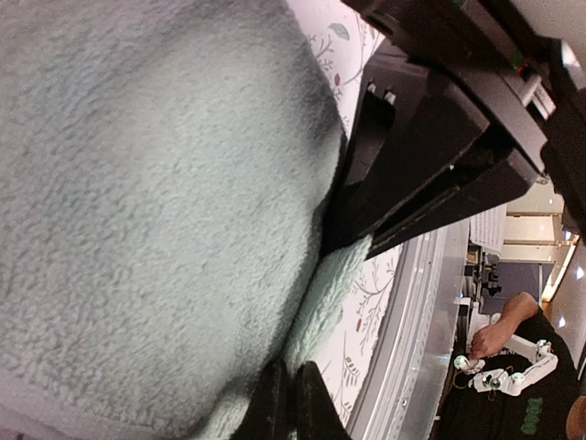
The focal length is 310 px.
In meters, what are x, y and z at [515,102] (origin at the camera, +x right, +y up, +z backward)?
(0.057, 0.029, -0.062)

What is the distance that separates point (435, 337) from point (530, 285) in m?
3.519

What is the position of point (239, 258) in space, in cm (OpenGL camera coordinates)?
(-1.4, -1.2, -8.3)

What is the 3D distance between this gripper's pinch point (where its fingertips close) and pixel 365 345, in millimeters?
105

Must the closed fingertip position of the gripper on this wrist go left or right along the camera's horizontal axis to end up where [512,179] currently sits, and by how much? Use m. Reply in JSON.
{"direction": "right", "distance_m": 0.064}

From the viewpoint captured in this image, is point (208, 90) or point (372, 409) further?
point (372, 409)

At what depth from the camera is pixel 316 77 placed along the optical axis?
113mm

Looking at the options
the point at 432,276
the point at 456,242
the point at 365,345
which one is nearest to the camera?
the point at 365,345

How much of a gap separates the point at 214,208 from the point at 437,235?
0.329 metres

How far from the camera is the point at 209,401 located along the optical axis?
74 millimetres

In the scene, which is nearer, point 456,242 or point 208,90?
point 208,90

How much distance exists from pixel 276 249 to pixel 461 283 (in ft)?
2.341

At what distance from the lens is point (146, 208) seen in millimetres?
63

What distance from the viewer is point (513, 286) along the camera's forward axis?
287.5 cm

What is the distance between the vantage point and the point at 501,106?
0.063 m

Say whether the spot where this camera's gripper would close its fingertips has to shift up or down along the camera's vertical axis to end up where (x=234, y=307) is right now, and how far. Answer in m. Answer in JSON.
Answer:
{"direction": "up", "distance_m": 0.027}

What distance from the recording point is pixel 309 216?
0.354 feet

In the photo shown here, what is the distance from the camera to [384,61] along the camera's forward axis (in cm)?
9.1

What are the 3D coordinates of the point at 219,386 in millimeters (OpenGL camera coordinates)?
(-20, -48, -77)

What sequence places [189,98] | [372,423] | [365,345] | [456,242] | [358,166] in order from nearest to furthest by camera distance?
[189,98] → [358,166] → [365,345] → [372,423] → [456,242]

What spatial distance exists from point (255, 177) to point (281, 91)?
32 mm

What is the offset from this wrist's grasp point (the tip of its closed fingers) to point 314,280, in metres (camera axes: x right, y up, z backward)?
(0.008, 0.030, -0.012)

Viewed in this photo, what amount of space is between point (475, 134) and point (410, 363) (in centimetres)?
27.4

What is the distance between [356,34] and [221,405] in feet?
0.670

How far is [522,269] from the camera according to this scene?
2.883 meters

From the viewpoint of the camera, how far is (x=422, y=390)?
355 mm

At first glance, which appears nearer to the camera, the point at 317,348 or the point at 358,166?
the point at 317,348
